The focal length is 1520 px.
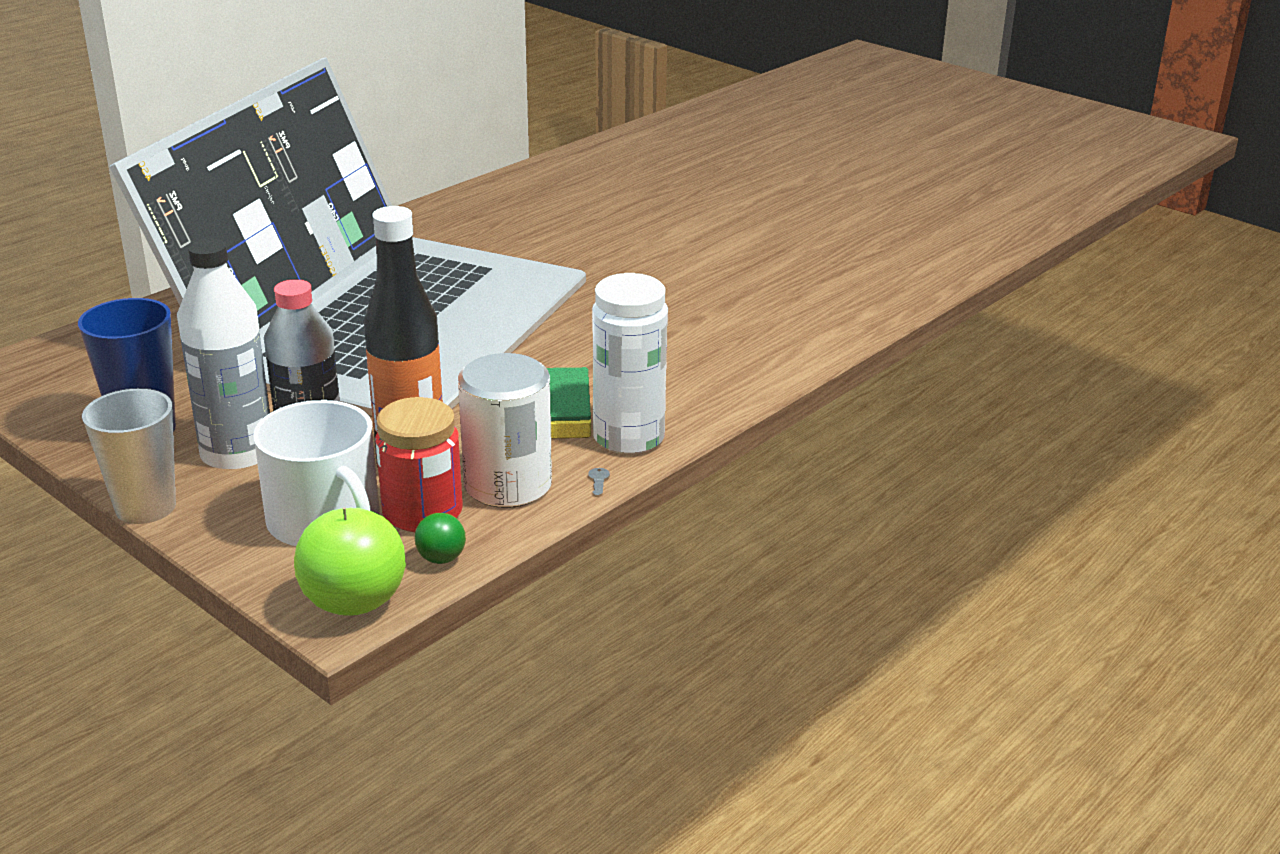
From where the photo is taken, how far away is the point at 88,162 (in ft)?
13.44

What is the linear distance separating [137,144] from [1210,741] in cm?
179.9

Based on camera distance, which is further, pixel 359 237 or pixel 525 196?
pixel 525 196

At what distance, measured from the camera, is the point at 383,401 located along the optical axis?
1.25 metres

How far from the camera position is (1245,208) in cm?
382.4

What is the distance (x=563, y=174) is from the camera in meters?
1.89

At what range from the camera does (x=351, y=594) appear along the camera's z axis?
1094 mm

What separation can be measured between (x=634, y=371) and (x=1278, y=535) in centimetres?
179.5

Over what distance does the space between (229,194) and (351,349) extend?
0.631ft

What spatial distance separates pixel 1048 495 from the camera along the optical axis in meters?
2.76

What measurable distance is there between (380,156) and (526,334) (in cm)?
119.1

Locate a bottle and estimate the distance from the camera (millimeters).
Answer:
[222, 359], 1248 millimeters

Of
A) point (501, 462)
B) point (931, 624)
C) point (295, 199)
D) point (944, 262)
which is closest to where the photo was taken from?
point (501, 462)

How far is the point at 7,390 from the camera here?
141.3 centimetres

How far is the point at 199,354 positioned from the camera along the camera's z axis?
1246mm

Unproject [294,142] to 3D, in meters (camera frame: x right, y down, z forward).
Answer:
(-0.355, -0.292, 1.560)

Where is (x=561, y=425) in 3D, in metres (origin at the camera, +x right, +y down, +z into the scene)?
(-0.069, -0.001, 1.342)

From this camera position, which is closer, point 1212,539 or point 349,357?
point 349,357
